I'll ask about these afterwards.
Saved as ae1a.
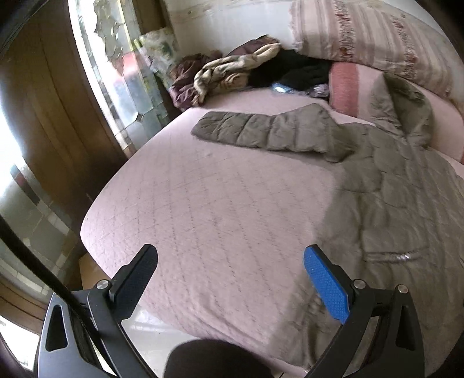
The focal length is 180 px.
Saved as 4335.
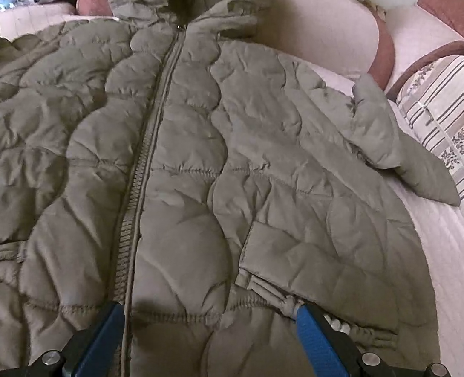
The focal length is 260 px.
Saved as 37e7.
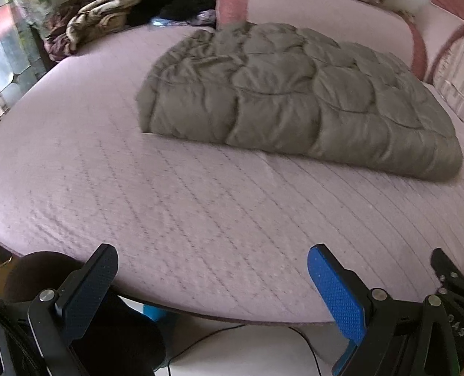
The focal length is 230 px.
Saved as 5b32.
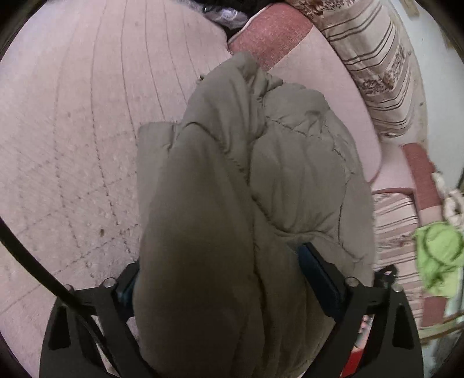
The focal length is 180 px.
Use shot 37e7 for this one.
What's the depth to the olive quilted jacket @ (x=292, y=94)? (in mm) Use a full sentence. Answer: The olive quilted jacket @ (x=292, y=94) lies at roughly 235 mm from the camera.
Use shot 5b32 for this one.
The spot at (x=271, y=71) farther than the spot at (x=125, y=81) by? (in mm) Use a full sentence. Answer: The front-to-back separation from the spot at (x=125, y=81) back to the spot at (x=271, y=71) is 200 mm.
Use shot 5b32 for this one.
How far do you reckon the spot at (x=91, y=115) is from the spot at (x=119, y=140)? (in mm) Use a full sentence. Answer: A straight line from the spot at (x=91, y=115) to the spot at (x=119, y=140) would be 37 mm long.
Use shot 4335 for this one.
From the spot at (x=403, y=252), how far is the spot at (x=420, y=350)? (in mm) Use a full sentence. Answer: The spot at (x=403, y=252) and the spot at (x=420, y=350) are 88 mm apart.
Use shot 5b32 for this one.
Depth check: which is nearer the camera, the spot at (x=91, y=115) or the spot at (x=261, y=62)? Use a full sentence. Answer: For the spot at (x=91, y=115) versus the spot at (x=261, y=62), closer to the camera is the spot at (x=91, y=115).
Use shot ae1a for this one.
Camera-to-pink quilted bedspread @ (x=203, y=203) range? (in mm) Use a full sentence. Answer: The pink quilted bedspread @ (x=203, y=203) has a depth from the camera of 298 mm.
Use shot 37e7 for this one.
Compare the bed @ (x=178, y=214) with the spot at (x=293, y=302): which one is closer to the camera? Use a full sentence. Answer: Between the bed @ (x=178, y=214) and the spot at (x=293, y=302), the lens is nearest to the spot at (x=293, y=302).
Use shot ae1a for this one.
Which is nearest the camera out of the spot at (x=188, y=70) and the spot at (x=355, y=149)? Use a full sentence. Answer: Looking at the spot at (x=188, y=70) and the spot at (x=355, y=149), the camera sits closer to the spot at (x=355, y=149).
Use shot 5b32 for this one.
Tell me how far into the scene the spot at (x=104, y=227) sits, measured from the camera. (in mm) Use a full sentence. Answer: The camera sees the spot at (x=104, y=227) at a depth of 100 mm.
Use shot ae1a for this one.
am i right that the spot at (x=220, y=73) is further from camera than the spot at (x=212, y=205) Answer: Yep
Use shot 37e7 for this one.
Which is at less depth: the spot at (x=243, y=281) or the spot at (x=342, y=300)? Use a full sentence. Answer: Comparing how far the spot at (x=243, y=281) and the spot at (x=342, y=300) are from the camera, the nearer is the spot at (x=342, y=300).
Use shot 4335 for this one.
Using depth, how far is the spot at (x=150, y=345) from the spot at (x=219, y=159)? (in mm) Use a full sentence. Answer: distance from the spot at (x=150, y=345) to the spot at (x=219, y=159) is roughly 137 mm
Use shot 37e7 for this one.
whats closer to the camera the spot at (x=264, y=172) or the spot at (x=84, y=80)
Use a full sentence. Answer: Comparing the spot at (x=264, y=172) with the spot at (x=84, y=80), the nearer to the camera is the spot at (x=264, y=172).
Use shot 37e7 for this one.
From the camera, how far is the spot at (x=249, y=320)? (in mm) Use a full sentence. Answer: As far as I can tell, the spot at (x=249, y=320) is 202 mm from the camera.
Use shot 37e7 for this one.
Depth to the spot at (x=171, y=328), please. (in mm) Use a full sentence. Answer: From where the picture was taken, the spot at (x=171, y=328) is about 489 mm away.
